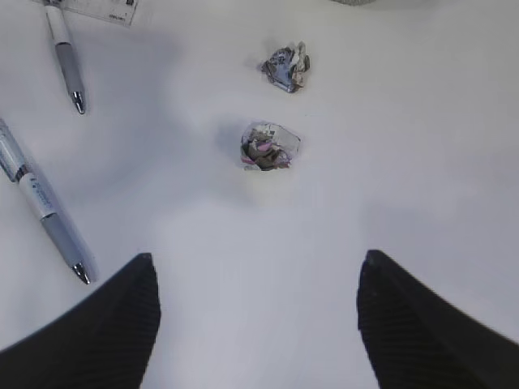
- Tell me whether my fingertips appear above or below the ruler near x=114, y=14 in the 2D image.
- In the 2D image, the fingertips are below the ruler near x=114, y=14.
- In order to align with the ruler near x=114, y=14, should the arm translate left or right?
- Left, that's it.
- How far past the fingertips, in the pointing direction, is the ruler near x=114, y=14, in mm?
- Still 253 mm.
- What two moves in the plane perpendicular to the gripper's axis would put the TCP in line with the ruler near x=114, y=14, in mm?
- Go 109 mm to the left and 61 mm up.
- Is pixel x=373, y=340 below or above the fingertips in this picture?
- Pixel x=373, y=340 appears below the fingertips in the picture.
